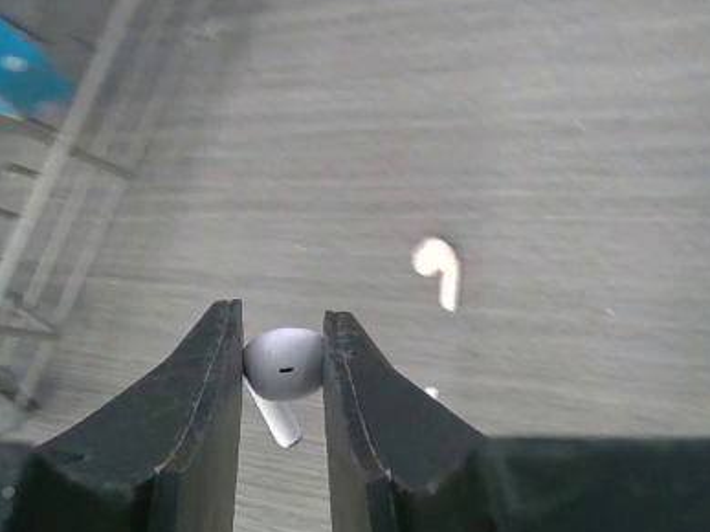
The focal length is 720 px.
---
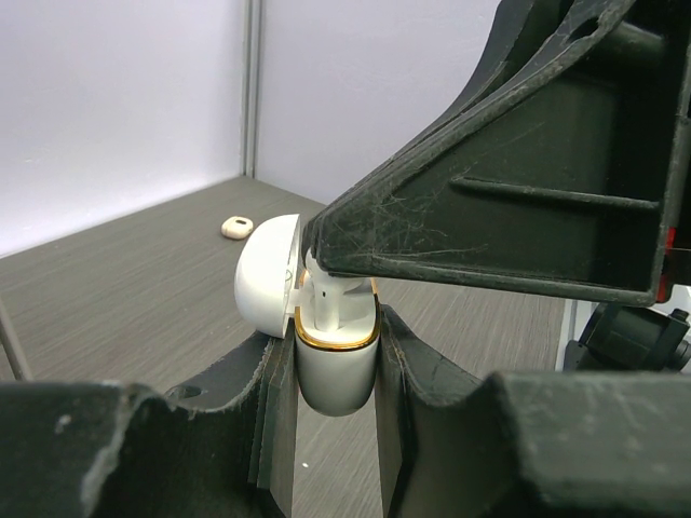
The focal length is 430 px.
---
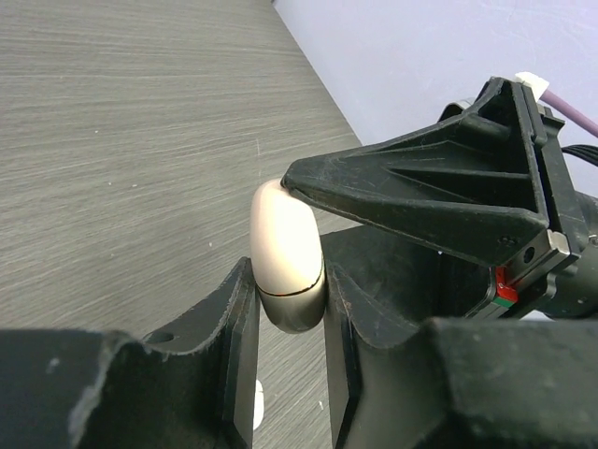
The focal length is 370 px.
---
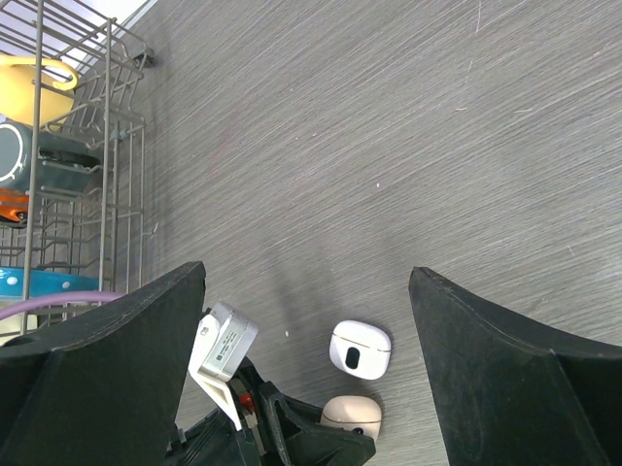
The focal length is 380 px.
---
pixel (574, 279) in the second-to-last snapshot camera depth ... 0.142 meters
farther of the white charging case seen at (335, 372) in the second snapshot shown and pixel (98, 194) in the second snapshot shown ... Pixel (98, 194) in the second snapshot shown
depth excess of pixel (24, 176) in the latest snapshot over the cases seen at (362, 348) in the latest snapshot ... 0.126 meters
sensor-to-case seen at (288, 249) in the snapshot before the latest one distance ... 0.112 meters
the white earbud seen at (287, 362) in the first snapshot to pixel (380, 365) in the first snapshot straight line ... 0.040 meters
